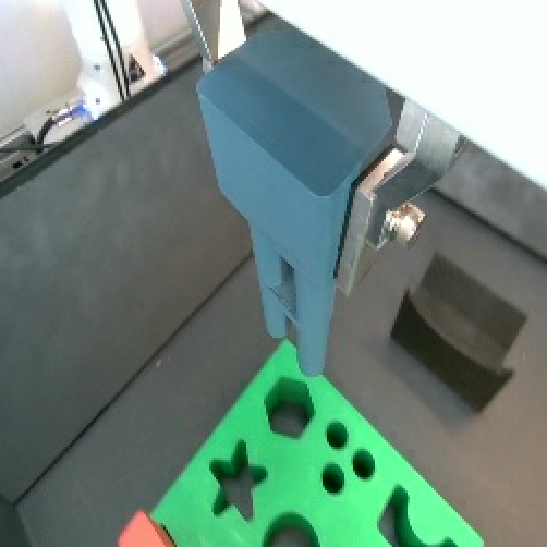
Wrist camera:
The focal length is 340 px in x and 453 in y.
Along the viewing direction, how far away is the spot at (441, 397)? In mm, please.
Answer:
Roughly 406 mm from the viewpoint.
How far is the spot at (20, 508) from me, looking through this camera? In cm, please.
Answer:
Close to 36.1 cm.
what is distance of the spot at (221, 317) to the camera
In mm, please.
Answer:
That's 469 mm.
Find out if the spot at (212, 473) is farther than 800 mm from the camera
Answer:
no
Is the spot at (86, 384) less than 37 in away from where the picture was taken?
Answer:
yes
